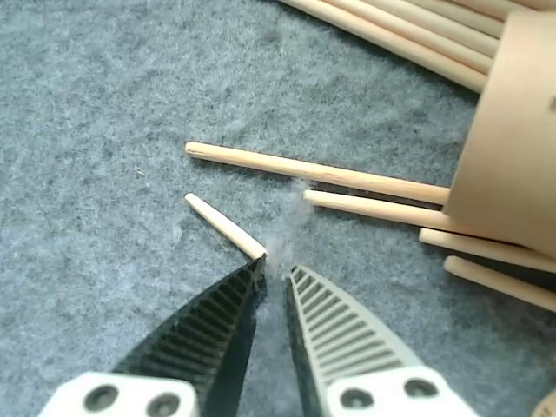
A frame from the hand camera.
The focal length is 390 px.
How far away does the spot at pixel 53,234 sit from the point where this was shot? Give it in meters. Approx. 0.160m
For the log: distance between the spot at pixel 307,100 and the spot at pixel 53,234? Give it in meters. Approx. 0.114m
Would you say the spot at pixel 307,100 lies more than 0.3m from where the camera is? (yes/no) No
